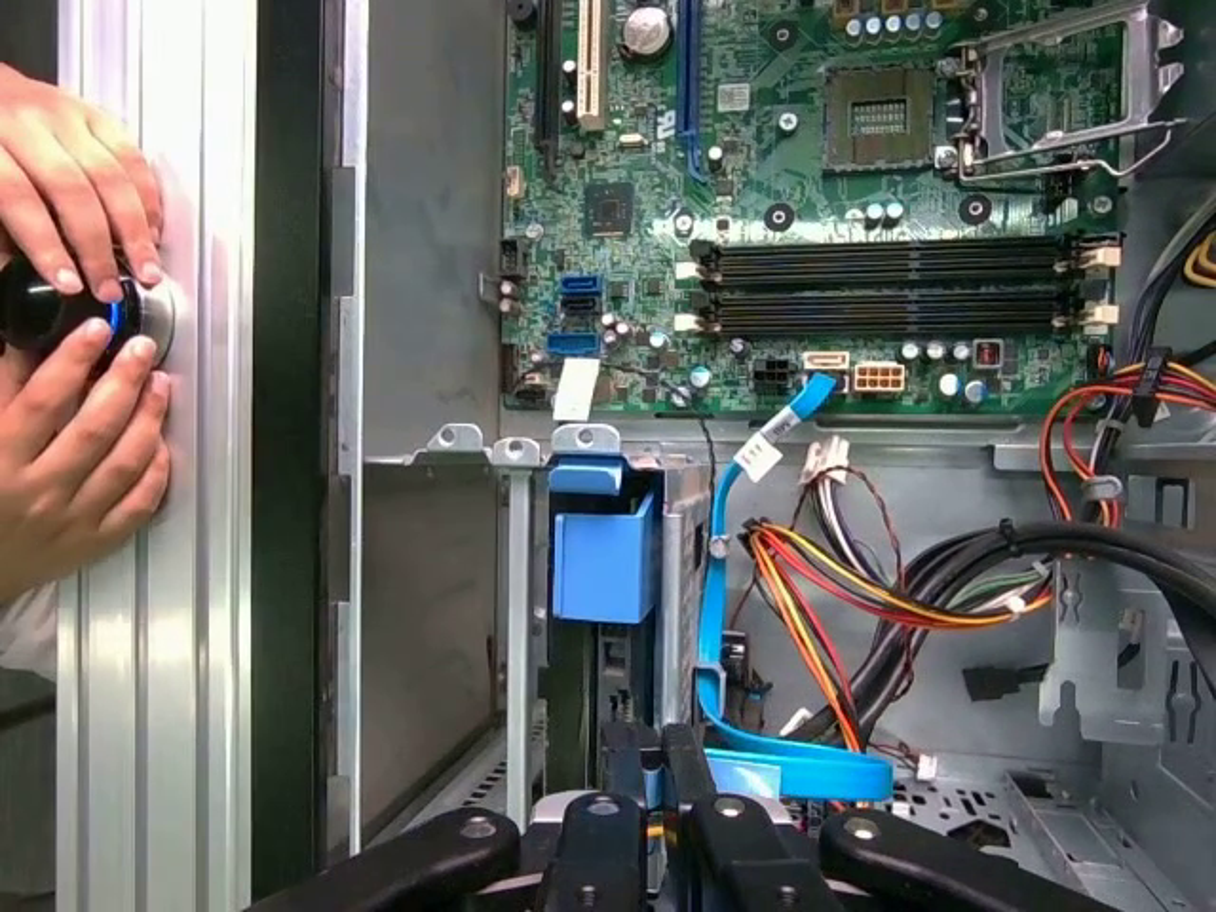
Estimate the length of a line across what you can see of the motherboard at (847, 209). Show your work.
Real size ≈ 24.4 cm
Opposite edges: (504, 209), (1118, 209)
Size in the image = 1118 - 504 = 614 px
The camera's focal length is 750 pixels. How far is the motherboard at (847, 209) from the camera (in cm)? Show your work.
Depth = focal length * real size / size in the image = 750 * 24.4 / 614 = 29.8 cm
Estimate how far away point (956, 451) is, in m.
0.303
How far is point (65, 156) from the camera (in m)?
0.348
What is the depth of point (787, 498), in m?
0.318
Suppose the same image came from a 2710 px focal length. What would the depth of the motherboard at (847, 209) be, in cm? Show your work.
Depth = focal length * real size / size in the image = 2710 * 24.4 / 614 = 107.7 cm
